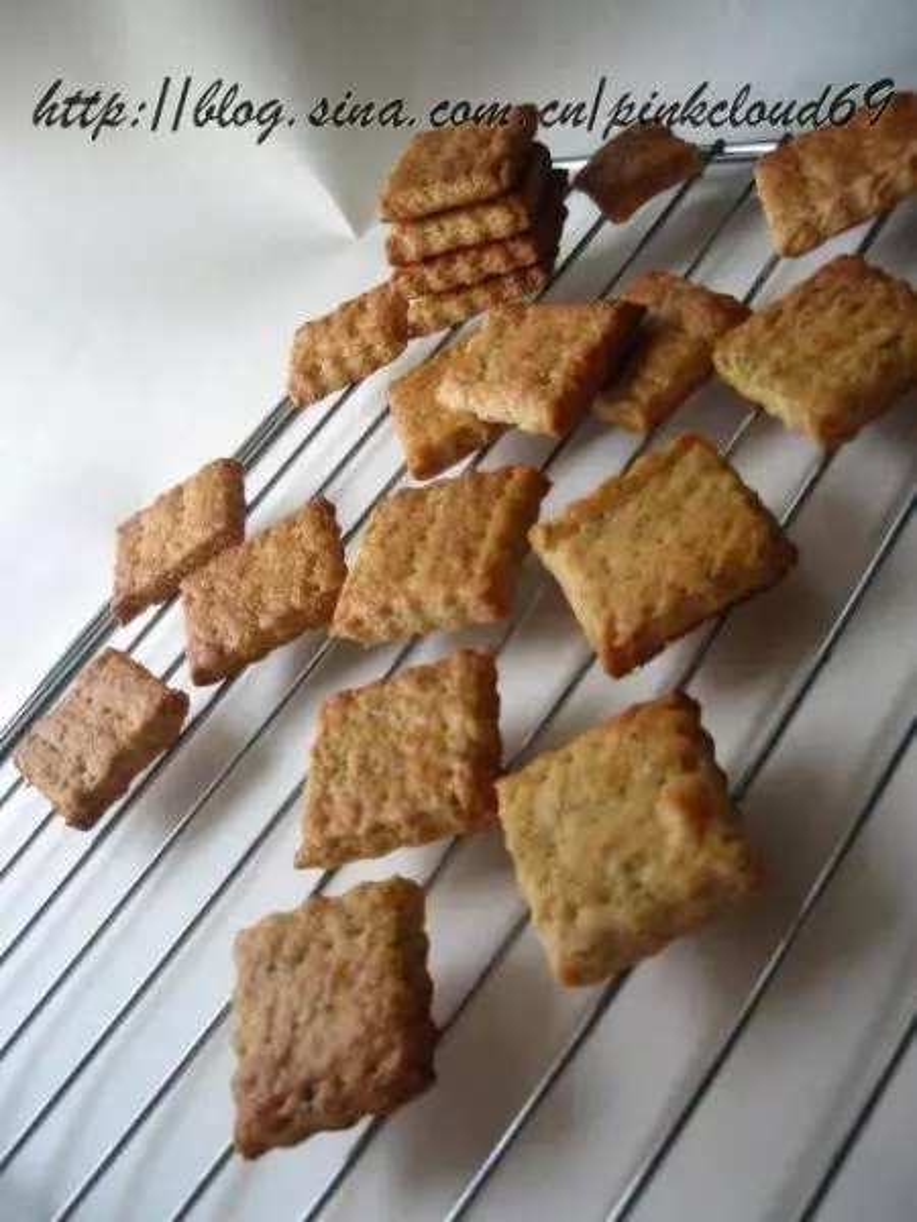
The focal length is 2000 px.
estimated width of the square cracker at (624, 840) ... 0.047 meters
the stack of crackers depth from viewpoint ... 0.430 meters
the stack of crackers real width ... 0.040 meters
